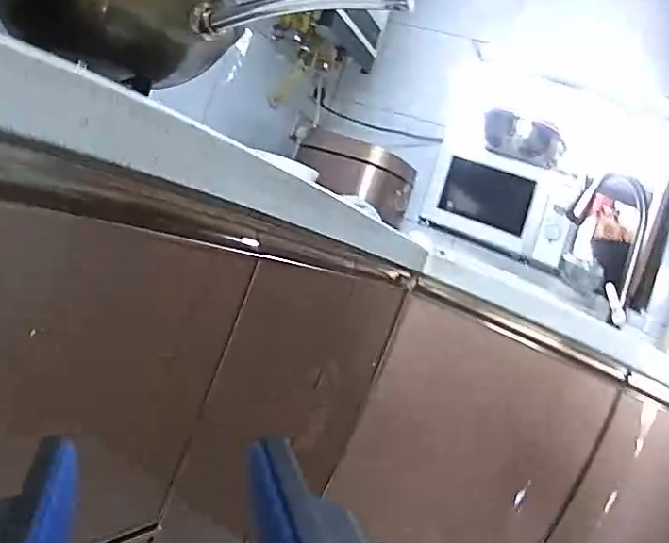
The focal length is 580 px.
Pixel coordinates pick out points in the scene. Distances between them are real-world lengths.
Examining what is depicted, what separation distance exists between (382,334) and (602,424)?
0.446 m

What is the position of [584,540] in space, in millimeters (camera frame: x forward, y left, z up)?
(924, -498, -470)

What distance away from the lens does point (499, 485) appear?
994 millimetres

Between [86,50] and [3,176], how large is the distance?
0.386m

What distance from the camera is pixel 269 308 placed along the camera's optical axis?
584mm

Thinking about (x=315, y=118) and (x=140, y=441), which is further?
(x=315, y=118)

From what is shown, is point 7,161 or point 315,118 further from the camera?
point 315,118

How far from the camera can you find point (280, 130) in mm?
1567

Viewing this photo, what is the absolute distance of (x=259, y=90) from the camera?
1421 mm

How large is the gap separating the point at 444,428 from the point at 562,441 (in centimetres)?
22.8

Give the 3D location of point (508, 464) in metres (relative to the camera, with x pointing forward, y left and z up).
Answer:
(0.995, -0.336, -0.339)

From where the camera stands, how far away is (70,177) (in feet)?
0.978

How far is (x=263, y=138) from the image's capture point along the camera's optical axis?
1.499 meters

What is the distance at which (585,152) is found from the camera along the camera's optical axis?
5.014ft

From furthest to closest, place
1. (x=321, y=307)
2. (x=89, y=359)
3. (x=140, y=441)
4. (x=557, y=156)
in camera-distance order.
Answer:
(x=557, y=156), (x=321, y=307), (x=140, y=441), (x=89, y=359)

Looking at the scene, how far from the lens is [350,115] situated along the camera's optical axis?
1.724 m

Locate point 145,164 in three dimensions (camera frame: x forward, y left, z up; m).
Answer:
(0.345, 0.116, 0.068)

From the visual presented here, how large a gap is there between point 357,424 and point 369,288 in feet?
1.159

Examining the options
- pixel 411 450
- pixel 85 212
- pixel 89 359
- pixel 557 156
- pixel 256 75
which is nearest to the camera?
pixel 85 212

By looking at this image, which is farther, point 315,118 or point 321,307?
point 315,118

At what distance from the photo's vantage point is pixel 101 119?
0.976 feet

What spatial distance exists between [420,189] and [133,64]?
1.160m

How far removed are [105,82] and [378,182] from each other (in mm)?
1182
